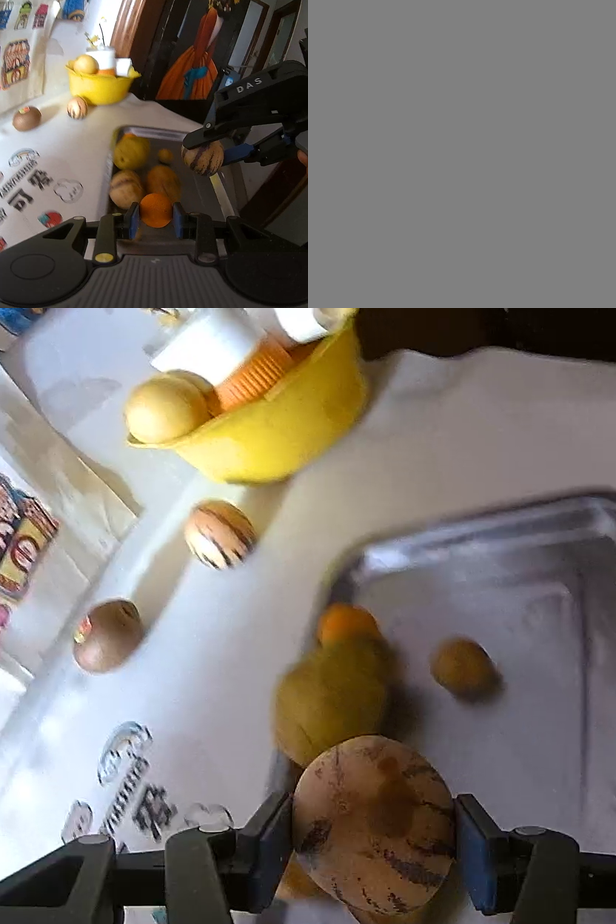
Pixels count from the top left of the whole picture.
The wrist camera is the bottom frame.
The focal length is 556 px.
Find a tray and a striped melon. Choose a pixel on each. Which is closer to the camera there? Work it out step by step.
Tray: at (612, 639), depth ~ 24.7 cm
Striped melon: at (375, 835), depth ~ 12.3 cm
Comparison: 12.3 < 24.7
Closer to the camera: striped melon
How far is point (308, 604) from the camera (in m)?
0.359
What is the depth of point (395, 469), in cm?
38.4
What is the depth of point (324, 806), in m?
0.128
